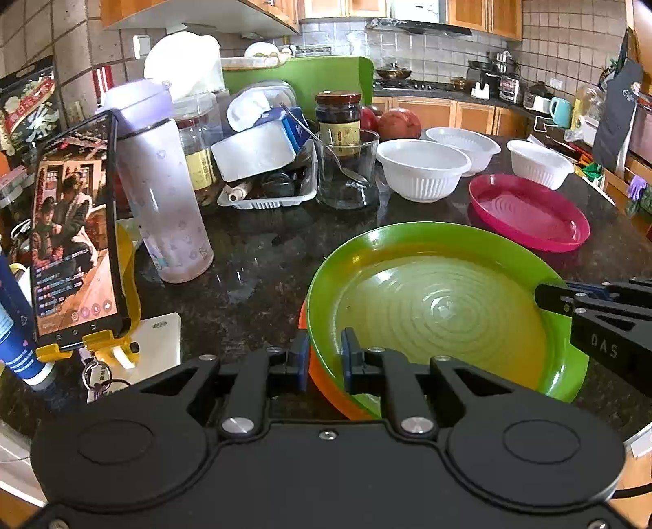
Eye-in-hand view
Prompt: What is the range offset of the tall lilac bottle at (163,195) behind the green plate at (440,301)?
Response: It's 33 mm farther away.

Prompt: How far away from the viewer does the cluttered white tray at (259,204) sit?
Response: Maybe 367 mm.

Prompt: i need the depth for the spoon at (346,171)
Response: The camera is 359 mm from the spoon at (346,171).

